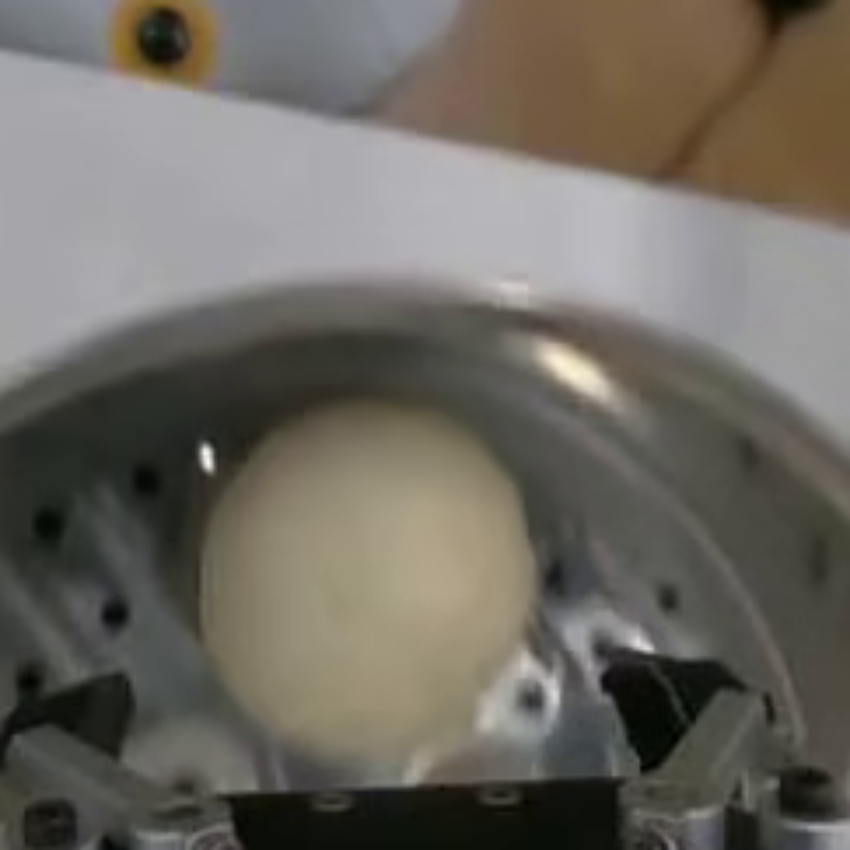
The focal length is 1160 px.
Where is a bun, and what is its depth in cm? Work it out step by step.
Location: (369, 557)
Edge pixels: (270, 733), (455, 424)
Size in pixels = sqrt((455 - 270)^2 + (733 - 424)^2) = 360 px
Physical size: about 7.5 cm
Distance from the camera = focal length * physical size / size in pixels = 1160 * 7.5 / 360 = 24.2 cm
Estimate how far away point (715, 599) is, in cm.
28.8
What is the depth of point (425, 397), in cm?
26.2
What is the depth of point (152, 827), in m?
0.149
